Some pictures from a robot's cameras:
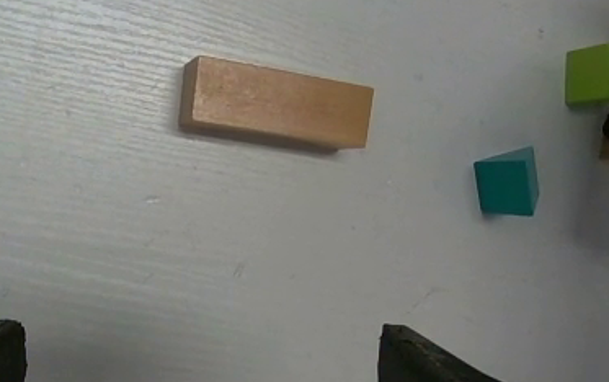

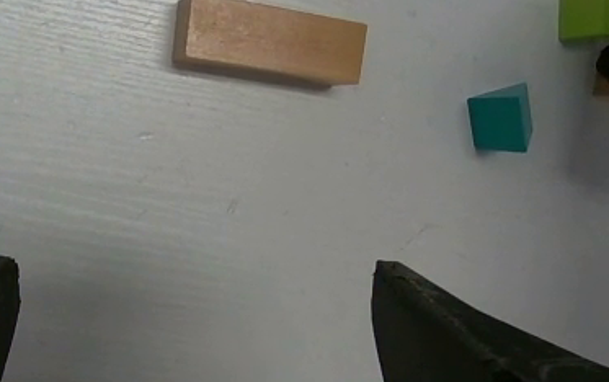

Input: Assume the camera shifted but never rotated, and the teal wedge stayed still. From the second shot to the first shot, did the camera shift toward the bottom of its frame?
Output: No
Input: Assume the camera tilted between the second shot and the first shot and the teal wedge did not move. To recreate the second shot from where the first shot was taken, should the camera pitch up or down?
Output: Down
